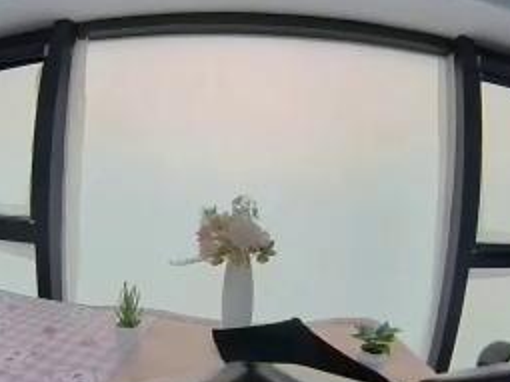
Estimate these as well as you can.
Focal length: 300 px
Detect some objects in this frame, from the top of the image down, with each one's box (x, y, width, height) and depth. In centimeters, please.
- white flower vase: [222, 262, 32, 66], 68.0 cm
- green potted plant: [116, 282, 28, 70], 62.1 cm
- green potted plant: [352, 322, 50, 48], 55.8 cm

